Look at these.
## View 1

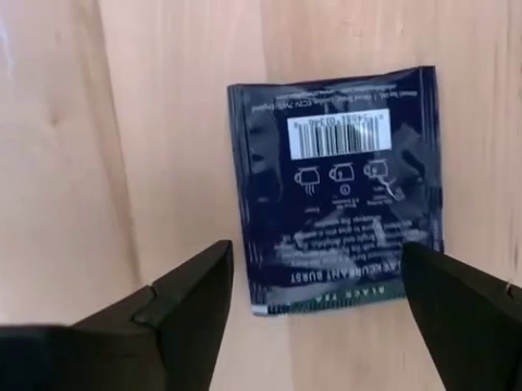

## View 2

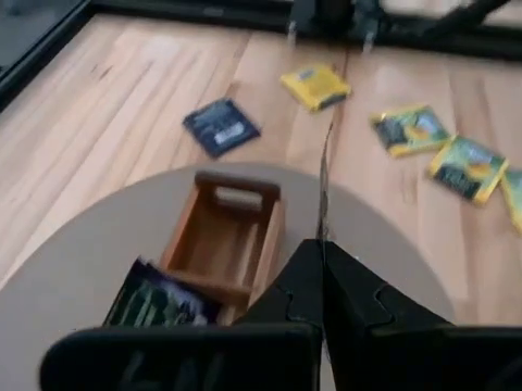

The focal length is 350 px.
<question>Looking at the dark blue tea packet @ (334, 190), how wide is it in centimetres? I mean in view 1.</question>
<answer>6.4 cm</answer>
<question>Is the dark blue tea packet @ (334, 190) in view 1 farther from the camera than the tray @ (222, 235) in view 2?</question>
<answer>nope</answer>
